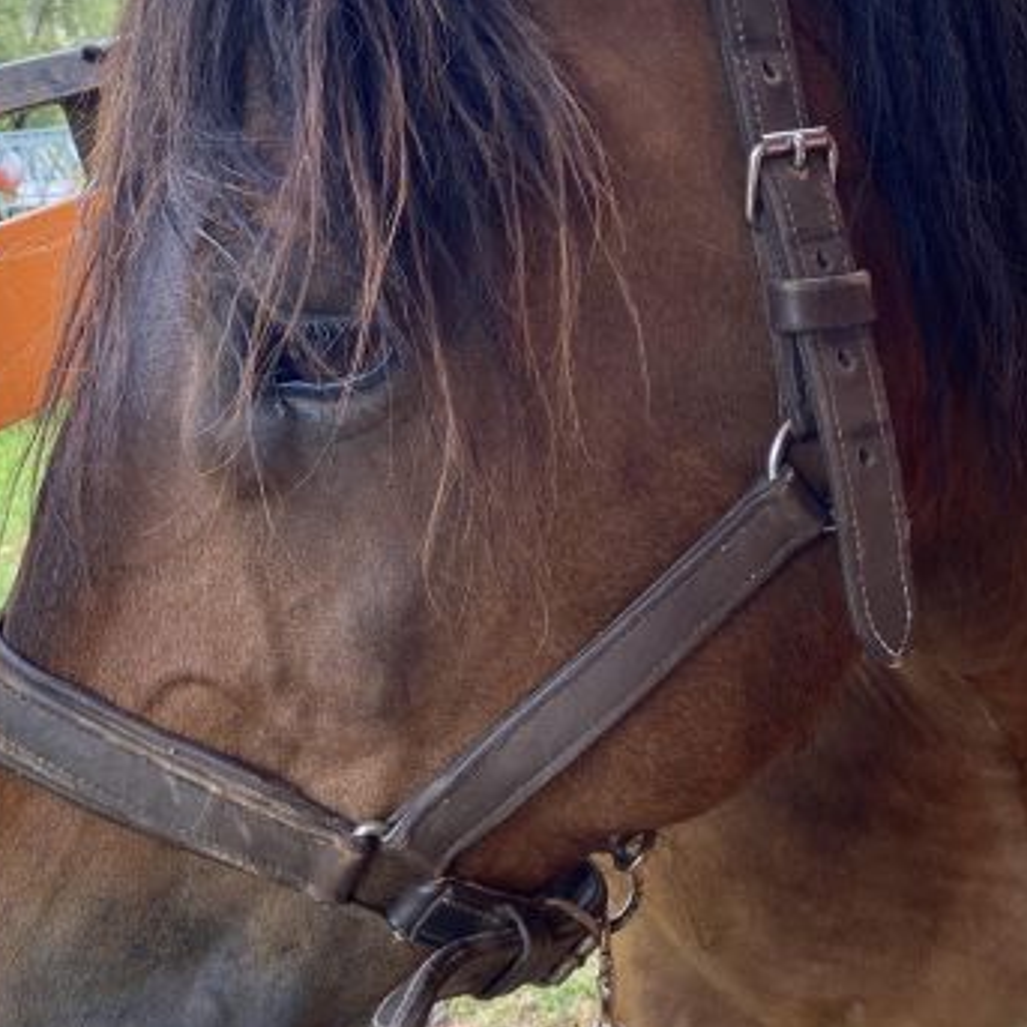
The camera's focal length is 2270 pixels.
Please verify whether the lens is less than 200cm from the leather halter located at column 642, row 627. Yes or no?
yes
what is distance of the point at column 345, row 486 to the camera
Report lengths in centimeters.
93.5cm
So is the point at column 917, row 360 further from the camera than 160cm, would you say? Yes or no?
no
